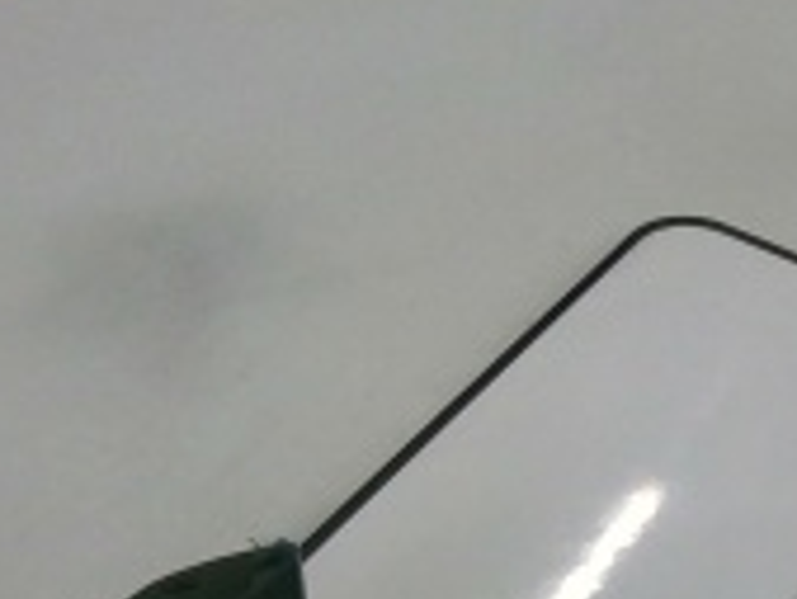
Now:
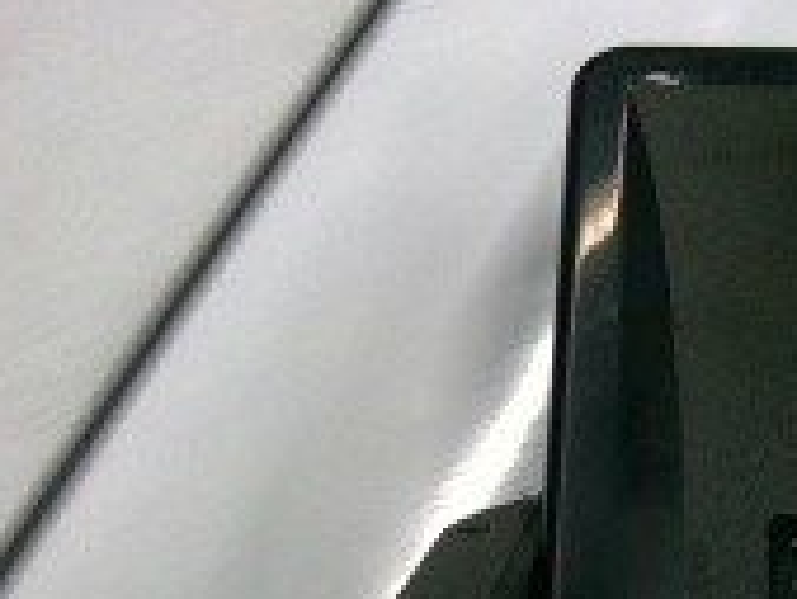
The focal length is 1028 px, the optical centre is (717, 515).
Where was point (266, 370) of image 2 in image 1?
[392, 565]
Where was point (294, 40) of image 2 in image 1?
[439, 383]
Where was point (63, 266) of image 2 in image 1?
[270, 488]
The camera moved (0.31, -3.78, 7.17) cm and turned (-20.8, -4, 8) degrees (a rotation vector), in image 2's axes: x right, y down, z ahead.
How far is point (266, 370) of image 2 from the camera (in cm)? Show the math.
Same point in image 1: (392, 565)
Lens distortion: small
Without the rotation = (392, 565) rotated by (20.8, 4, -8) degrees = (442, 227)
Shift in x = 442 − 266 = 176 px
Pixels from centre = 442 − 717 = -275 px
Depth = (focal length × move right − pixels from centre × move ahead) / shift = (1028 × 0.31 − (-275) × 7.17) / 176 = (318.68 − (-1971.75)) / 176 = 2290.43 / 176 = 13.0 cm
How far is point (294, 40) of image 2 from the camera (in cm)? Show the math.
Same point in image 1: (439, 383)
Lens distortion: small
Without the rotation = (439, 383) rotated by (20.8, 4, -8) degrees = (443, 15)
Shift in x = 443 − 294 = 149 px
Pixels from centre = 443 − 717 = -274 px
Depth = (focal length × move right − pixels from centre × move ahead) / shift = (1028 × 0.31 − (-274) × 7.17) / 149 = (318.68 − (-1964.58)) / 149 = 2283.26 / 149 = 15.3 cm
